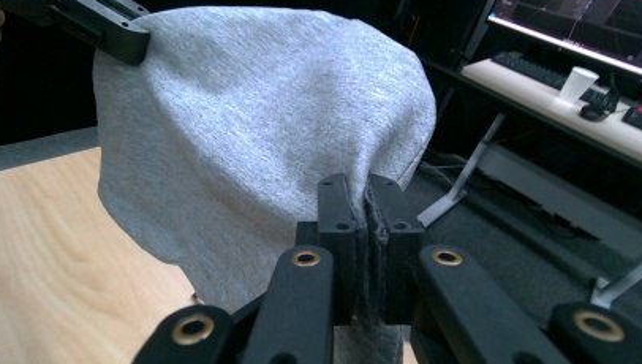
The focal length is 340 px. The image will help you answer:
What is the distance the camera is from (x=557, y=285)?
4.812ft

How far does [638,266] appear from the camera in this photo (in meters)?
1.290

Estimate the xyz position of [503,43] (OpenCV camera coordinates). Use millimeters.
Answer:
(878, -665, 1625)

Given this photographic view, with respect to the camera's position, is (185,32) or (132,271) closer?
(185,32)

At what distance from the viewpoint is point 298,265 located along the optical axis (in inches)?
2.69

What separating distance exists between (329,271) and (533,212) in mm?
2128

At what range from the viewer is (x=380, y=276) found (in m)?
0.083

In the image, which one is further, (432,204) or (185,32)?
(432,204)

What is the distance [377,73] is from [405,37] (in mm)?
1888

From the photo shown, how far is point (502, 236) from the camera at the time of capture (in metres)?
1.636

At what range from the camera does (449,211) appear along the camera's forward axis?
1695 mm

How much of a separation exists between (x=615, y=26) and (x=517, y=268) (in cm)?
97.8

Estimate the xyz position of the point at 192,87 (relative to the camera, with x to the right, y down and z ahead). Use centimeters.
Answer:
(-6.8, -5.0, 18.3)

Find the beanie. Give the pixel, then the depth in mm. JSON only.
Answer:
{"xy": [260, 124], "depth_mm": 169}

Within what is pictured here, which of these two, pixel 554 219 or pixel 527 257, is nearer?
pixel 527 257

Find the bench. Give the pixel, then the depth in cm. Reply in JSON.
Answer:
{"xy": [62, 250], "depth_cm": 42.8}

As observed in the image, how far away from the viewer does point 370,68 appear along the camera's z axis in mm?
164

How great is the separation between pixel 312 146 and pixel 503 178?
163.3 centimetres

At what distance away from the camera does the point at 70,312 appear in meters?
0.376
